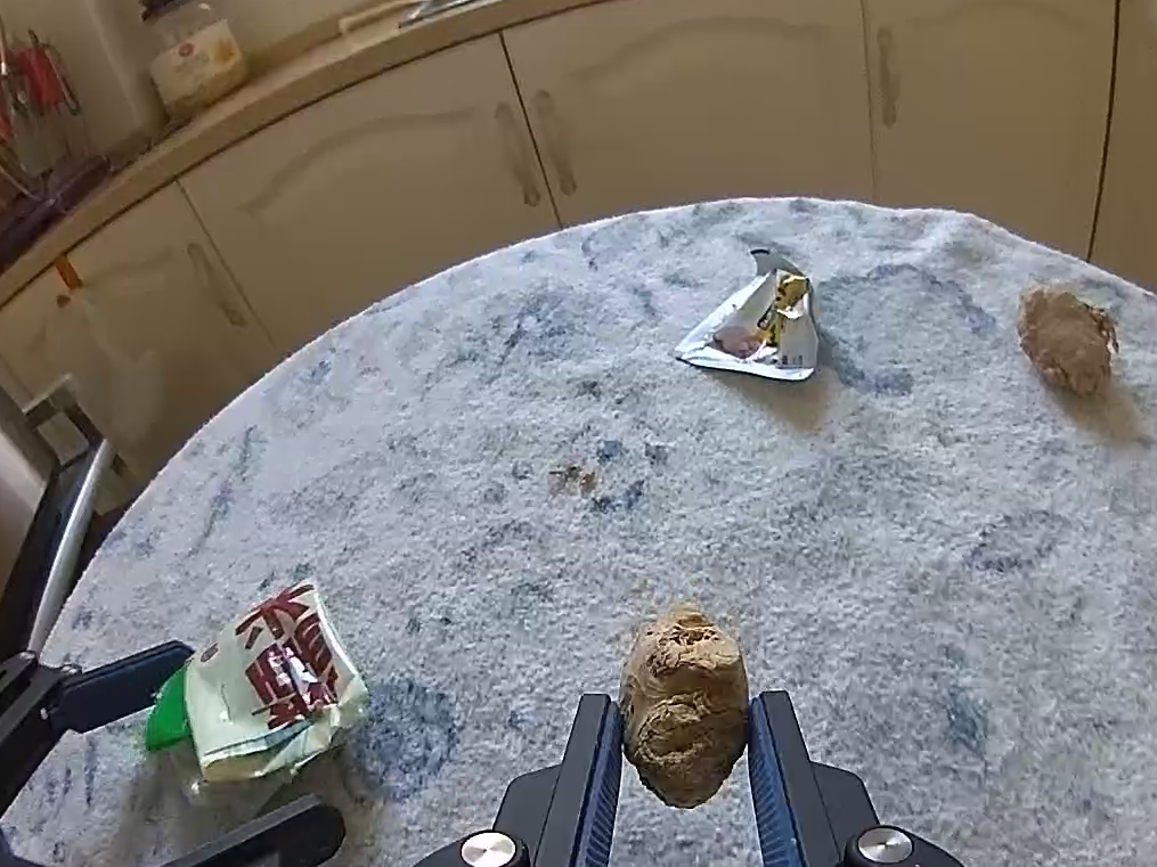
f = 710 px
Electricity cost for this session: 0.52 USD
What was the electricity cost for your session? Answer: The electricity cost for the session was 0.52 USD.
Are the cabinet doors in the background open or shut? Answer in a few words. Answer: They are shut.
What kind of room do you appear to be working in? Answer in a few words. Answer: A kitchen.
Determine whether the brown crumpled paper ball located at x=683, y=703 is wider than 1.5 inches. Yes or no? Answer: No
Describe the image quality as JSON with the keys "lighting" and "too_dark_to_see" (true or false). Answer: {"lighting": "indoor, moderate", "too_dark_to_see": false}
